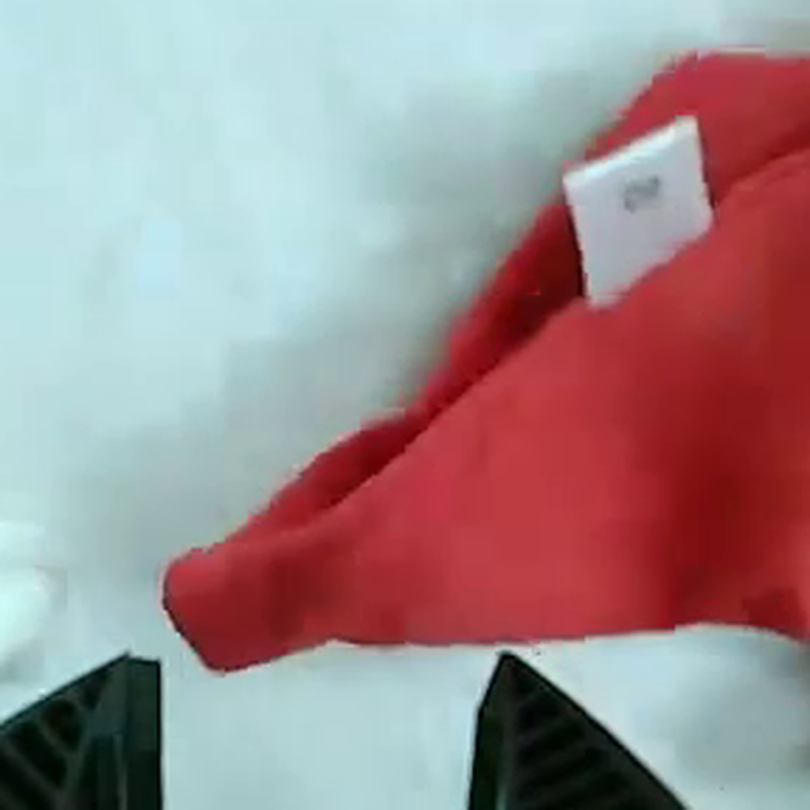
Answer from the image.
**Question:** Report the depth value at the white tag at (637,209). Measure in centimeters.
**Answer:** 14.9 centimeters

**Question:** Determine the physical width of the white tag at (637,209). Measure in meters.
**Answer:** 0.016 meters

